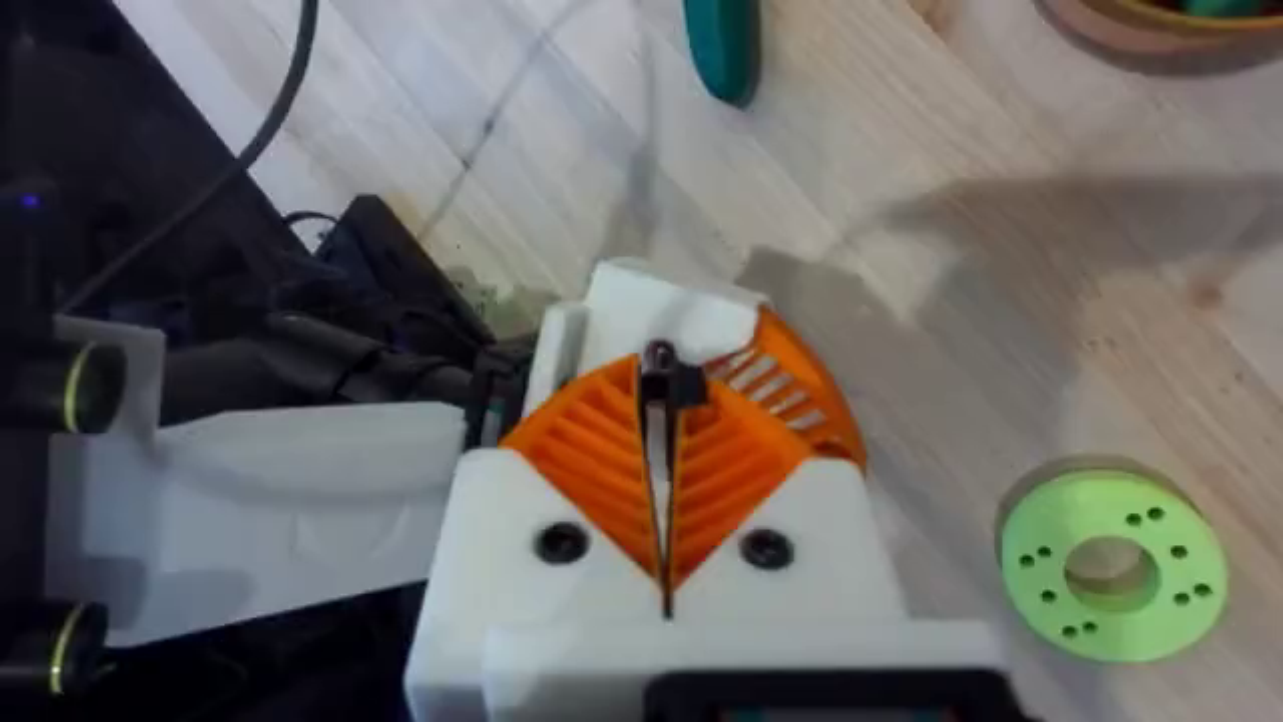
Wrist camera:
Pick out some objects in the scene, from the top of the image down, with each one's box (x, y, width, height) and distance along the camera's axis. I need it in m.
teal green handle: [684, 0, 76, 108]; 0.342 m
brown bowl: [1038, 0, 245, 72]; 0.259 m
green plastic ring: [1000, 469, 229, 193]; 0.322 m

